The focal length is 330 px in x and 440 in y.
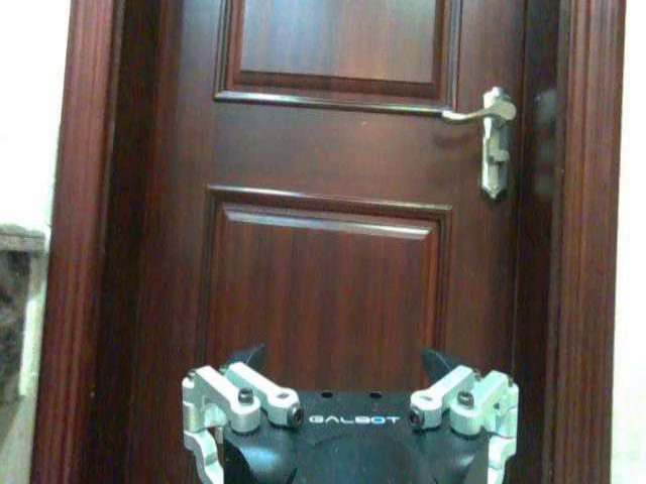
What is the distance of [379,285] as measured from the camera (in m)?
0.59

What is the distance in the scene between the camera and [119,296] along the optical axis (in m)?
0.55

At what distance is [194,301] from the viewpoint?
600mm

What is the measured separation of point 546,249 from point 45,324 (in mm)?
767

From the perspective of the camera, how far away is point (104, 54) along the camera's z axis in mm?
514

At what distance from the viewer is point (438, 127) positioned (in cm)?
58.9

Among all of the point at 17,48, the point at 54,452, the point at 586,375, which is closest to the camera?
the point at 586,375

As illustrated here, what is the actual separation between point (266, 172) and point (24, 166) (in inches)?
14.86

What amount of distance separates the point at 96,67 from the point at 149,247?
236mm

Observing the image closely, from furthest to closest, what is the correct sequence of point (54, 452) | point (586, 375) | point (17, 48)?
point (17, 48)
point (54, 452)
point (586, 375)

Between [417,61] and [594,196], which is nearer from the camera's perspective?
[594,196]

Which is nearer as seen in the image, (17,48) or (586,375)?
(586,375)

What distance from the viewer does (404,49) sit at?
1.969 ft

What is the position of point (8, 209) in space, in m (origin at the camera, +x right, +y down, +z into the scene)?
(-0.501, -0.042, 0.507)

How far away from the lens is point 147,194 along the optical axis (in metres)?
0.60

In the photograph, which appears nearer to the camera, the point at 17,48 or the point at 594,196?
the point at 594,196

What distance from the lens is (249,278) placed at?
0.60 meters

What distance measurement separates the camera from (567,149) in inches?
18.50

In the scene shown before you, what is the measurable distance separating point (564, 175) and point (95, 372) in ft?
2.45

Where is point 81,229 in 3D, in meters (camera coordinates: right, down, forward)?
(-0.383, -0.018, 0.502)

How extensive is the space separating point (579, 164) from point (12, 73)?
89.0 cm

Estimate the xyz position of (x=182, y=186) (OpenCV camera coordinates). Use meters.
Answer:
(-0.275, -0.083, 0.610)

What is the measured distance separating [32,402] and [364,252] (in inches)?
22.35
